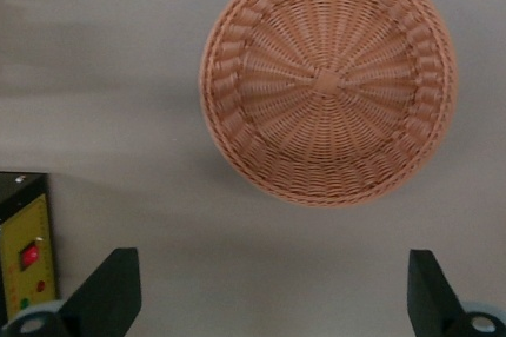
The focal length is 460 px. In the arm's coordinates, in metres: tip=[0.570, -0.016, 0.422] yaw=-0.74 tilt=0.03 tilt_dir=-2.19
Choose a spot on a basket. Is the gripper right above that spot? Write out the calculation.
Basket: pixel (328, 79)
Spot straight below the gripper: (298, 86)
Gap right in the picture ≈ 0.038 m
Gap up in the picture ≈ 0.009 m
Picture right, in the arm's axes = (cos(yaw), sin(yaw)) = (cos(-0.74), sin(-0.74)) = (0.738, -0.674)
Picture up, in the arm's axes = (-sin(yaw), cos(yaw)) = (0.674, 0.738)
Move = gap right × picture right + gap up × picture up = 0.038 × (0.738, -0.674) + 0.009 × (0.674, 0.738) = (0.034, -0.019) m
Target = tip + move = (0.570, -0.016) + (0.034, -0.019) = (0.604, -0.035) m
Length of the move = √(0.034² + (-0.019)²) = 0.039 m
Lined up (within 0.02 m)? 0.039 ≥ 0.02, so no
